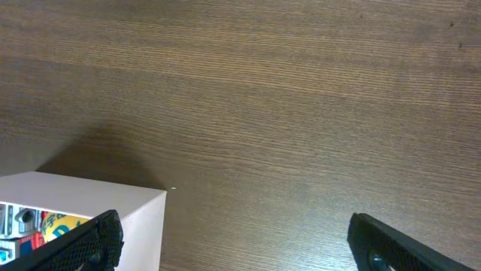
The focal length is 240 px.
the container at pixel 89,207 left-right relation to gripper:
left
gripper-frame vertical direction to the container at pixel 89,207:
down
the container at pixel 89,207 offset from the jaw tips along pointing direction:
10 centimetres
